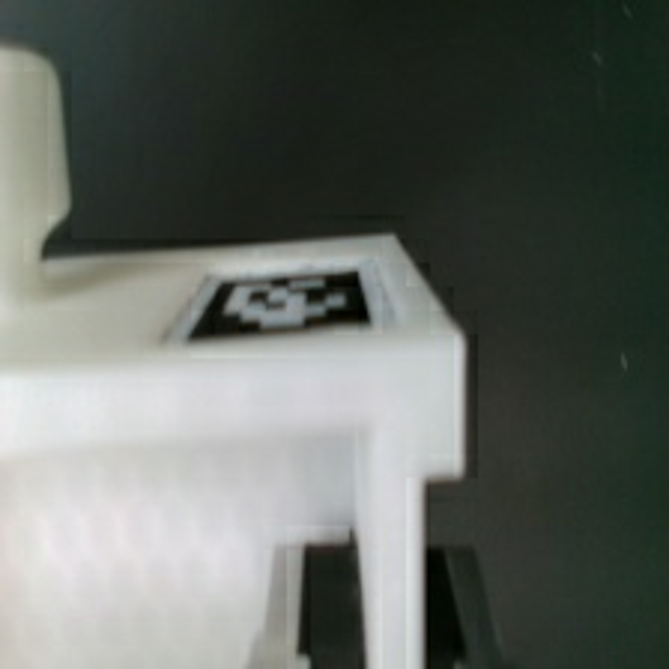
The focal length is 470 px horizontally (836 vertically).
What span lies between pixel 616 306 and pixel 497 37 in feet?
0.205

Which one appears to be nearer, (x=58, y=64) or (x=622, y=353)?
(x=58, y=64)

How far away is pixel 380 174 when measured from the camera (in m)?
0.134

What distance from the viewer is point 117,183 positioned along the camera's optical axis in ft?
0.415

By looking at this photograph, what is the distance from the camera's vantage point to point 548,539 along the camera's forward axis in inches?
6.35

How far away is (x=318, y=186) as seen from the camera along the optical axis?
0.132 m

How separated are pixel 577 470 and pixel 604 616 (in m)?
0.037

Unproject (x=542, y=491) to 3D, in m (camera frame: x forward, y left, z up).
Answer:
(0.158, -0.068, -0.030)

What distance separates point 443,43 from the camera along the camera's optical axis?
0.129 m

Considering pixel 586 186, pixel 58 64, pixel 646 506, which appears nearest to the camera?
pixel 58 64

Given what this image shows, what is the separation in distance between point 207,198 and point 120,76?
0.089ft

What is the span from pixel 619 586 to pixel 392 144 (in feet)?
0.400

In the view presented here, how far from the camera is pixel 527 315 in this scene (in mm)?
146

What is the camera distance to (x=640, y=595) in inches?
6.67

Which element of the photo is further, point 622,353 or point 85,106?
point 622,353

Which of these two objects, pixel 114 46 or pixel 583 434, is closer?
pixel 114 46

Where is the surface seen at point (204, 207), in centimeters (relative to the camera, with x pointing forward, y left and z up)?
(13.0, 3.7, 1.9)

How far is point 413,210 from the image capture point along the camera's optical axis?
0.448 feet

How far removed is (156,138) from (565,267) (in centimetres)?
12.0

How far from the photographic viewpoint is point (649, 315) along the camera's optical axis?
5.91 inches

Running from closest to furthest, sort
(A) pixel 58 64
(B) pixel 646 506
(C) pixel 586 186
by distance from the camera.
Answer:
(A) pixel 58 64, (C) pixel 586 186, (B) pixel 646 506

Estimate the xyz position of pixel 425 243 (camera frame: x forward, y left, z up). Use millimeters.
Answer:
(139, -25, 14)
